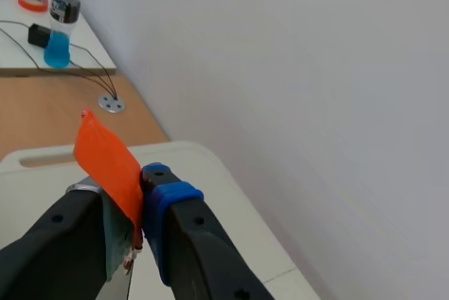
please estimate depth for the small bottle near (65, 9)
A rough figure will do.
Roughly 35 inches.
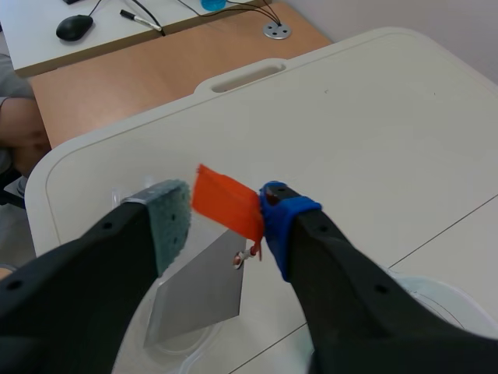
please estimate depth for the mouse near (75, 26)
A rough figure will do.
Roughly 29 inches.
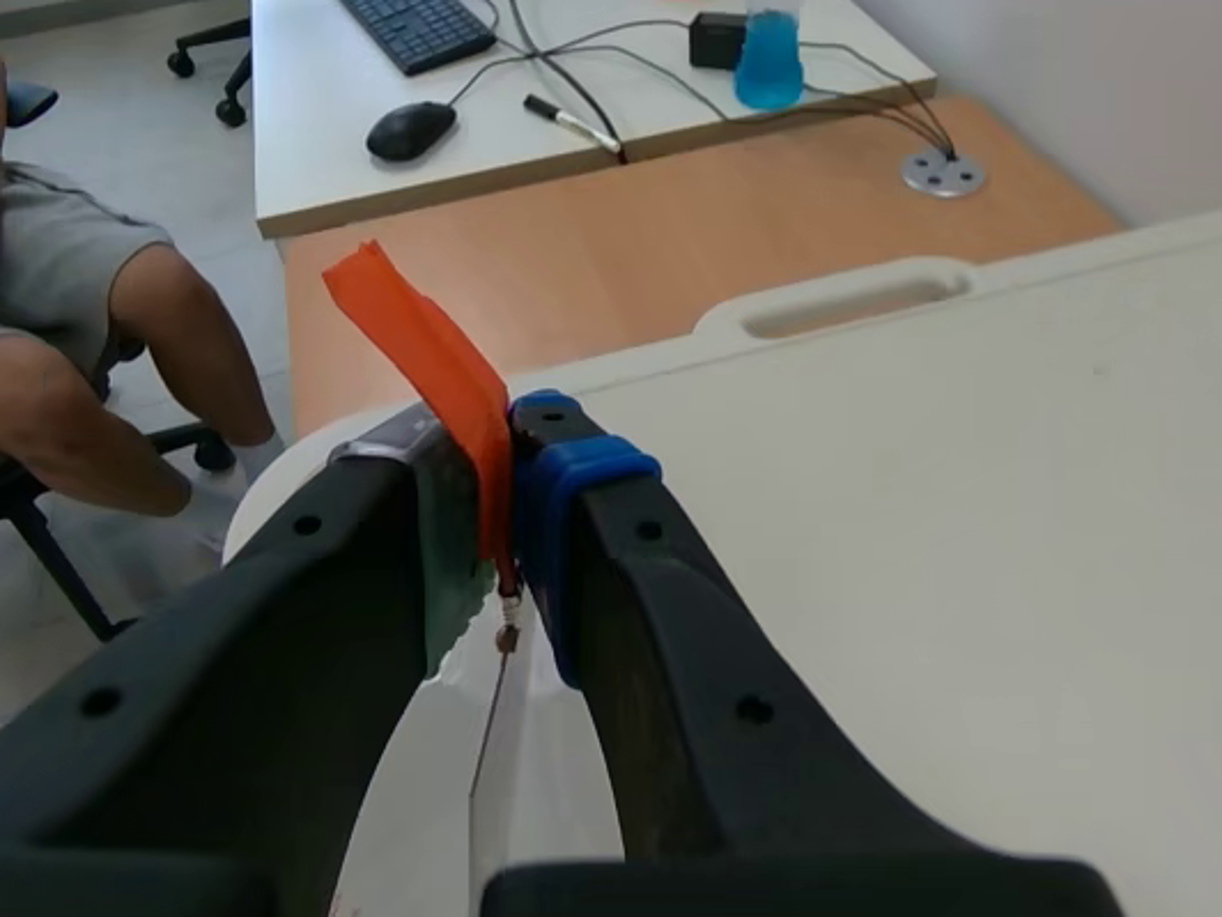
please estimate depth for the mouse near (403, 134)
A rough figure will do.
Roughly 34 inches.
